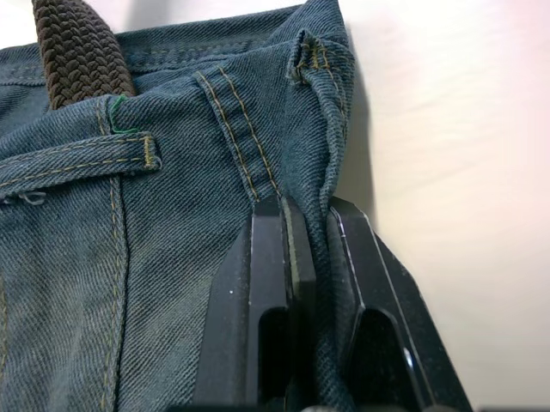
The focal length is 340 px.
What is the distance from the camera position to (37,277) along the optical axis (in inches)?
4.08

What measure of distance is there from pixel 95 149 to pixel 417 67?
0.366 feet

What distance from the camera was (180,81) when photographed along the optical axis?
0.123 meters

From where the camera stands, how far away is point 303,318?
6.5 centimetres

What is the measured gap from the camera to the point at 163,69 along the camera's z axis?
0.145 m

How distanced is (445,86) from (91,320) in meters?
0.133

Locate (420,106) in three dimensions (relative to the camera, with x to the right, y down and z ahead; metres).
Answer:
(0.050, -0.034, 0.115)

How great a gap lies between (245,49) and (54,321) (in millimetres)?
115

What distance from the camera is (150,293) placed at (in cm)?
9.6

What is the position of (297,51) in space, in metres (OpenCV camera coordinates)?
(0.006, -0.043, 0.095)

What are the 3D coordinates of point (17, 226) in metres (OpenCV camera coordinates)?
(-0.082, 0.007, 0.107)

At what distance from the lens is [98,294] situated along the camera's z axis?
0.313 feet

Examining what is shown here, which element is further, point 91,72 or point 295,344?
point 91,72

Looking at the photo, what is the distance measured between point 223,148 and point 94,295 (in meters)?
0.058

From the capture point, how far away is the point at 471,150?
10.6 cm

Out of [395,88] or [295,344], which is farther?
[395,88]

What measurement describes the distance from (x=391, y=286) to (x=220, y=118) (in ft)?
0.256

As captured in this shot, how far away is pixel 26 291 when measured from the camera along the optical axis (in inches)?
4.04

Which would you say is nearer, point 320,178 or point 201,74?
point 320,178

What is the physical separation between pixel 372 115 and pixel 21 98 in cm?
16.2

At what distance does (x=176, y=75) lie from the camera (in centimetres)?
13.6
